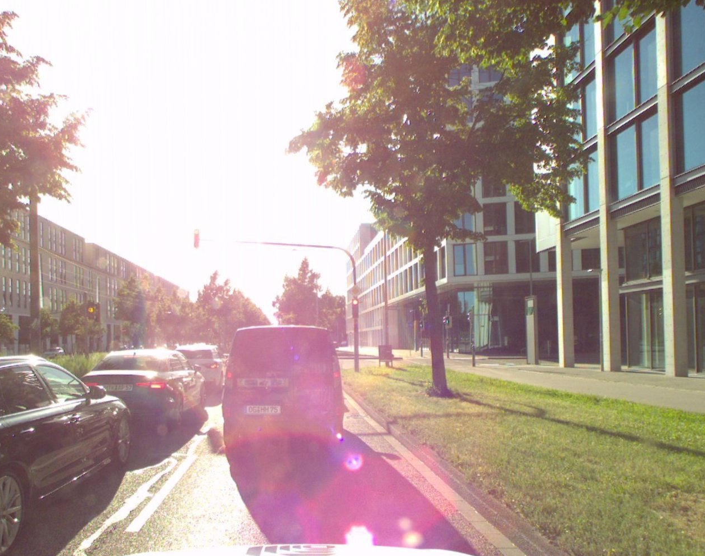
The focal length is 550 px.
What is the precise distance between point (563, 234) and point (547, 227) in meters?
3.67

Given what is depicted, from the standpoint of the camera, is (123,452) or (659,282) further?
(659,282)

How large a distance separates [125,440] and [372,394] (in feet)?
26.4

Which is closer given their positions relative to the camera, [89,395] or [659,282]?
[89,395]

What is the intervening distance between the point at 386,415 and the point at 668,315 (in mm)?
16580

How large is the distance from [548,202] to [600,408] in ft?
15.2

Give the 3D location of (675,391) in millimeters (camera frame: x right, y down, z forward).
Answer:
(8865, 3212, 16252)

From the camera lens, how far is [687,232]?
22430 millimetres

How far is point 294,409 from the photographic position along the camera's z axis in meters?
7.36

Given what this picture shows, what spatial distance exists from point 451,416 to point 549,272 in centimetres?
4312

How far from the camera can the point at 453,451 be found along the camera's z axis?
6637 millimetres

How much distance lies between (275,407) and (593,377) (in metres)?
18.3

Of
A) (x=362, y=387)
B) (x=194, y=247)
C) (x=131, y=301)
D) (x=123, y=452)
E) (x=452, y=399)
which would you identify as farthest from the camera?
(x=131, y=301)

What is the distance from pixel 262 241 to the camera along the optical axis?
2363cm

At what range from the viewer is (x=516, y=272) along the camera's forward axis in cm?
5048

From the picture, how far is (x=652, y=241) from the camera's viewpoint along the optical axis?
2705 cm

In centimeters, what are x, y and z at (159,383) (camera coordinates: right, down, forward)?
(-328, 176, 876)

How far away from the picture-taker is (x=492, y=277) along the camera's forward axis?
50.6m

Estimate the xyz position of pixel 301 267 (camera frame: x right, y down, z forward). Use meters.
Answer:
(-6.77, -1.18, 68.73)

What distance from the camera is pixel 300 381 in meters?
7.42

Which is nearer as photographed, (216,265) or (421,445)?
(421,445)

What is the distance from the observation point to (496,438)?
7637 mm

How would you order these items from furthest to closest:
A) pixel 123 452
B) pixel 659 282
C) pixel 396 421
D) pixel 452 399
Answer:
pixel 659 282 → pixel 452 399 → pixel 396 421 → pixel 123 452
